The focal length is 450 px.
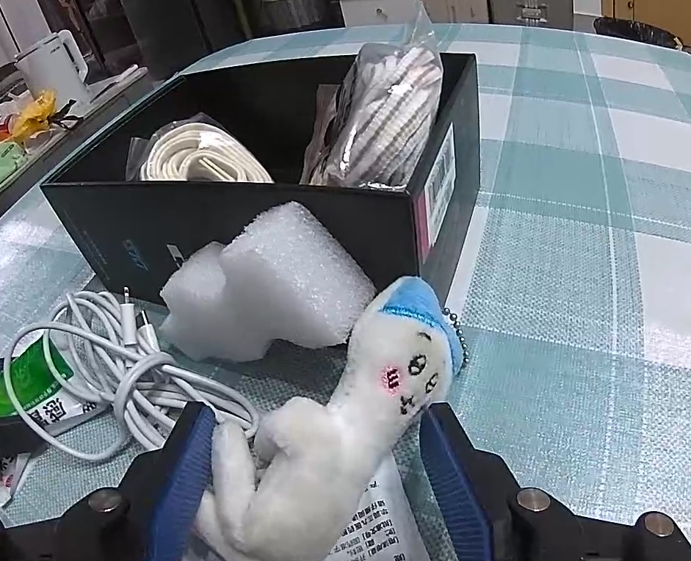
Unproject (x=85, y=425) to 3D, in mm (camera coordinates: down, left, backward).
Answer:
(61, 110, -162)

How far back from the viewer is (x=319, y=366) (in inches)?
6.50

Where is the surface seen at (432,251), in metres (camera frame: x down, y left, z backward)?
(-0.009, -0.027, -0.137)

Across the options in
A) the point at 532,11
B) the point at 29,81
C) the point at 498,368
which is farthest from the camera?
the point at 532,11

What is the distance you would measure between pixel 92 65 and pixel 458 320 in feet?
10.802

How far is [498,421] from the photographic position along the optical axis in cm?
13.7

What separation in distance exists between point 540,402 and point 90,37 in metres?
3.221

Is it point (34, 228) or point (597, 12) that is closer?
point (34, 228)

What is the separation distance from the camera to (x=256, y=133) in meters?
0.248

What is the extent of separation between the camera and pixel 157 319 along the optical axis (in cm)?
19.9

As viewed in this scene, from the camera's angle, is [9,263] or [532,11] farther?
[532,11]

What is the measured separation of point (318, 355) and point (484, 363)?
0.062m

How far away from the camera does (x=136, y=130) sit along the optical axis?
0.712 feet

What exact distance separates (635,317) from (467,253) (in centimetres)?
7.9

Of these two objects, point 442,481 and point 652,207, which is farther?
point 652,207

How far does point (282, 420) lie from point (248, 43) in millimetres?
616

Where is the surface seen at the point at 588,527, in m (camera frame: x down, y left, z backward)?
(0.046, -0.047, -0.067)

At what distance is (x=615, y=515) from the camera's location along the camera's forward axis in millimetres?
105

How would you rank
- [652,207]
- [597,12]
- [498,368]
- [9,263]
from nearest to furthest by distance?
[498,368] < [652,207] < [9,263] < [597,12]

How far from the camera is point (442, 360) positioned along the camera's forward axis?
11.5cm

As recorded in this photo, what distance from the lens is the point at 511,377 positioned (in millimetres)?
148

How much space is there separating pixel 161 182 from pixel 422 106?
0.087 m

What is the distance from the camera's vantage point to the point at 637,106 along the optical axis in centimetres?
27.4
